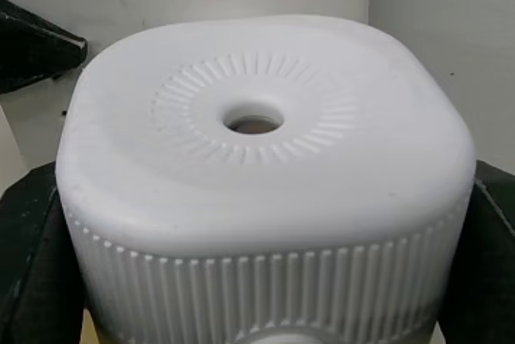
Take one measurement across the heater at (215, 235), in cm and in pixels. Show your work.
Actual size: about 4.9 cm
Edges: (71, 235), (459, 235)
Apparent size = 459 - 71 = 388 px
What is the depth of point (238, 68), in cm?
9.1
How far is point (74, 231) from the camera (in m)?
0.072
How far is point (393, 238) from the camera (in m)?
0.064
